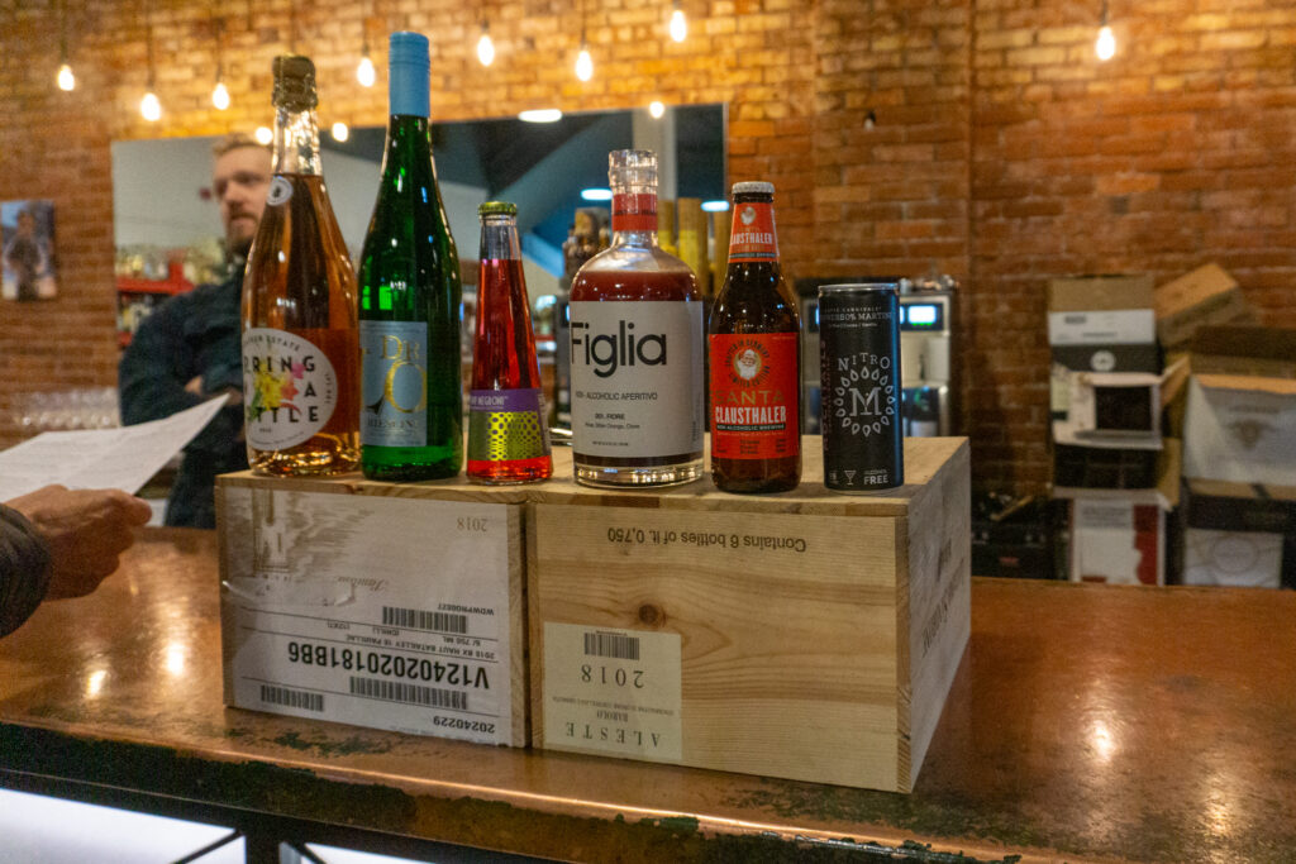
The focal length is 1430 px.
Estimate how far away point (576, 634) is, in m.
1.011
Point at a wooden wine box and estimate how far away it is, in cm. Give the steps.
Pixel: (752, 621)
Edges: (530, 636), (966, 609)
Size in pixels = sqrt((966 - 530)^2 + (636 - 609)^2) = 437 px
Real size ≈ 29.8 cm
Depth = focal length * real size / size in pixels = 1430 * 29.8 / 437 = 97.5 cm
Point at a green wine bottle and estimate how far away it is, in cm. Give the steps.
Pixel: (410, 297)
Edges: (406, 33), (414, 480)
Size in pixels = sqrt((414 - 406)^2 + (480 - 33)^2) = 447 px
Real size ≈ 33.9 cm
Depth = focal length * real size / size in pixels = 1430 * 33.9 / 447 = 108.4 cm
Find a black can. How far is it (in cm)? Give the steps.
Pixel: (861, 386)
Edges: (856, 285), (863, 490)
Size in pixels = sqrt((863 - 856)^2 + (490 - 285)^2) = 205 px
Real size ≈ 13.9 cm
Depth = focal length * real size / size in pixels = 1430 * 13.9 / 205 = 97.0 cm
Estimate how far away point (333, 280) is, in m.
1.174
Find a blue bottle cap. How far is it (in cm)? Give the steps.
Pixel: (409, 74)
Edges: (408, 32), (410, 114)
Size in pixels = sqrt((410 - 408)^2 + (114 - 32)^2) = 82 px
Real size ≈ 6.1 cm
Depth = focal length * real size / size in pixels = 1430 * 6.1 / 82 = 106.4 cm
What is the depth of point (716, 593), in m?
0.970
